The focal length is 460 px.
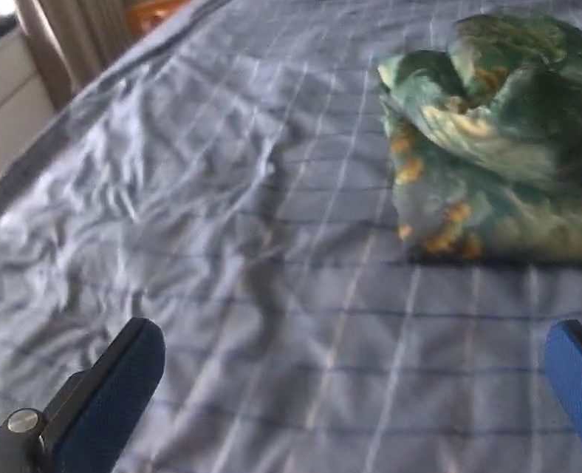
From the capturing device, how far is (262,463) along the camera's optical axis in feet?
0.88

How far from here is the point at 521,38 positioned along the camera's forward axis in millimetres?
331

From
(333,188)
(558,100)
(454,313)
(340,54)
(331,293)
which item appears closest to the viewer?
(558,100)

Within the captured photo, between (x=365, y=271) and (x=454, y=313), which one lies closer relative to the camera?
(x=454, y=313)

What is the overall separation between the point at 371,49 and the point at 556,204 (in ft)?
1.63

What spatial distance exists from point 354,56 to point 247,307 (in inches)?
19.15

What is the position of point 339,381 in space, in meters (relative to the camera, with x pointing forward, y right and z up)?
(0.294, 0.030, -0.097)

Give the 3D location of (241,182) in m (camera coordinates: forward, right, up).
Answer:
(0.508, -0.055, 0.059)

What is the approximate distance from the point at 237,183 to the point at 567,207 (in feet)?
1.13

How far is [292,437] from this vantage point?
10.85 inches

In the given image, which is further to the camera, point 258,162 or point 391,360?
point 258,162

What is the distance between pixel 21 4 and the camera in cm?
161.7

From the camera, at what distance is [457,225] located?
331 millimetres

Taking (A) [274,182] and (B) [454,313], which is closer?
(B) [454,313]

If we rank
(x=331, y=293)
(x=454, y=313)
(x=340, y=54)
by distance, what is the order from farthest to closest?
(x=340, y=54)
(x=331, y=293)
(x=454, y=313)

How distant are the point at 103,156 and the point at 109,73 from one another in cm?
42.7

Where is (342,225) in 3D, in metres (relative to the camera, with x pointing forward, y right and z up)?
(0.407, 0.046, 0.009)

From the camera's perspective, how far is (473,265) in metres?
0.33

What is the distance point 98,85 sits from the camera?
2.946 ft

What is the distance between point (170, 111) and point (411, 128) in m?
0.42

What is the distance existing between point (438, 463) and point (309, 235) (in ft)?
0.78

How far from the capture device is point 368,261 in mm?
363

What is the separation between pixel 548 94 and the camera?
0.25 metres
